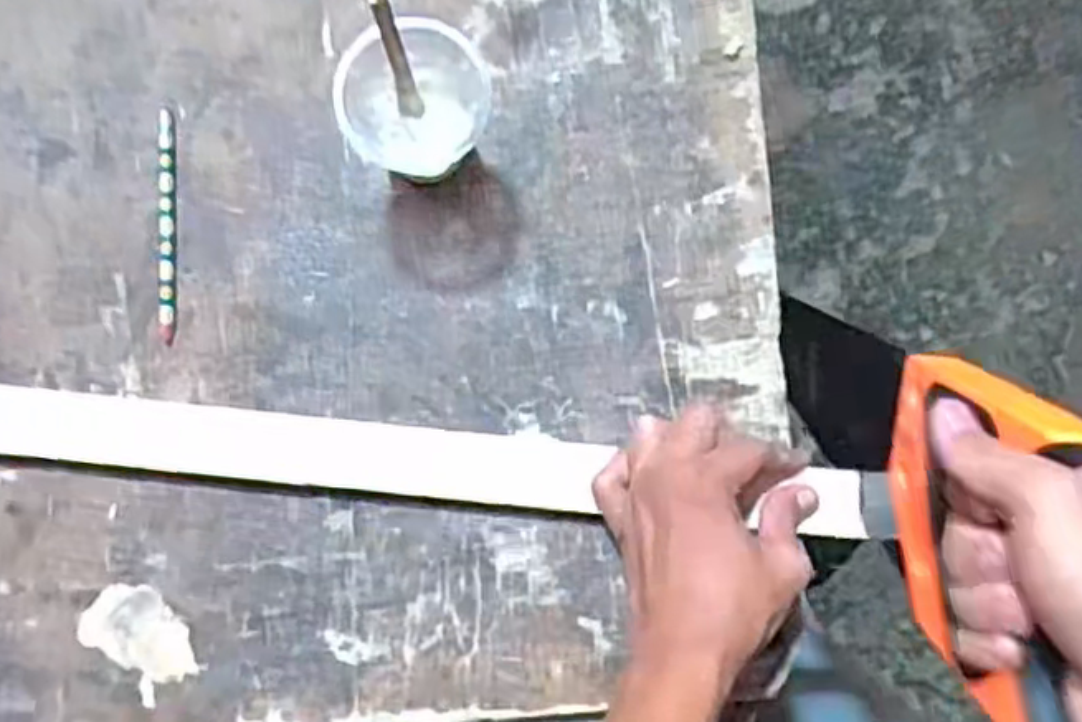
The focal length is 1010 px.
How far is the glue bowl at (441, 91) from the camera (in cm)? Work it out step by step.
Edge pixels: (415, 16), (415, 181)
Physical size parallel to the image plane: about 8.1 cm
Size in the image = 181 - 16 = 165 px
Depth = focal length * physical size / size in the image = 1010 * 8.1 / 165 = 49.6 cm
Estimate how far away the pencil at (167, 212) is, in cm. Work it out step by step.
Edge pixels: (167, 107), (166, 345)
Physical size parallel to the image plane: about 12.7 cm
Size in the image = sqrt((167 - 166)^2 + (345 - 107)^2) = 238 px
Depth = focal length * physical size / size in the image = 1010 * 12.7 / 238 = 53.9 cm
